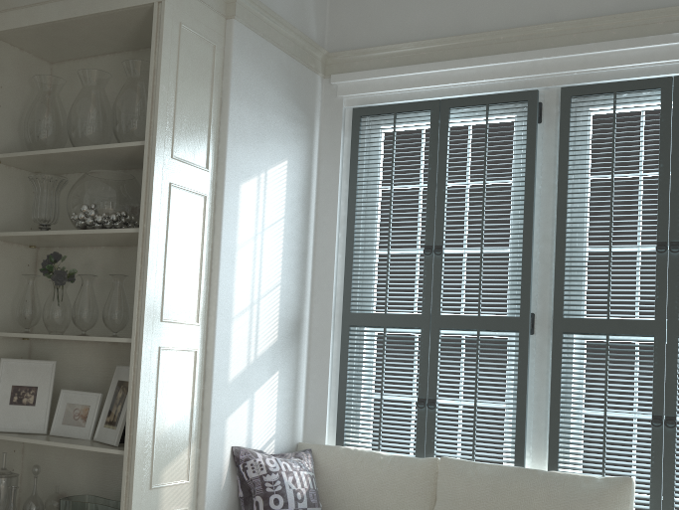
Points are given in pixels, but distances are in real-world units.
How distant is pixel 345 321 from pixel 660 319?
1.35 m

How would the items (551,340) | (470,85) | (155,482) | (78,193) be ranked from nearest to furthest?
(155,482), (78,193), (551,340), (470,85)

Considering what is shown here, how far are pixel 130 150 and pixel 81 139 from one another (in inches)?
12.9

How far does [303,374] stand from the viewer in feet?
13.4

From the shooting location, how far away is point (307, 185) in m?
4.14

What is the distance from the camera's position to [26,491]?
3.74 m

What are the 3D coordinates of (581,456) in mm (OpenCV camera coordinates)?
(987, 827, 3626)

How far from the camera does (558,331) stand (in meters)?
3.63

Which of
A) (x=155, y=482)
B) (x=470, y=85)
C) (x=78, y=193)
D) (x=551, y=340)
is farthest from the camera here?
(x=470, y=85)

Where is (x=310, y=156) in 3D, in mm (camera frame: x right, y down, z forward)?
(-137, -462, 4175)

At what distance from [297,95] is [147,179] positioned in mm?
1113

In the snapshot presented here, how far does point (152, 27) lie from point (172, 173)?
54 cm

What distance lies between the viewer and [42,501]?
3.59m

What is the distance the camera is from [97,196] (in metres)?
3.36

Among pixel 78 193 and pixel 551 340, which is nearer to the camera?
pixel 78 193

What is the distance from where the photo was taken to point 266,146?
3.81 m

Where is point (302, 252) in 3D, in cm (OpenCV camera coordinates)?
(-17, -1, 409)

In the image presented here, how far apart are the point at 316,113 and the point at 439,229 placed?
85 centimetres

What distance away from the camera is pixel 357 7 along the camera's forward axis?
427 cm

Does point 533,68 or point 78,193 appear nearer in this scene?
point 78,193

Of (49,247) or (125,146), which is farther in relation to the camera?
(49,247)

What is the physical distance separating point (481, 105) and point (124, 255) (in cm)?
169

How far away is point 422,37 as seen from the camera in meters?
4.10
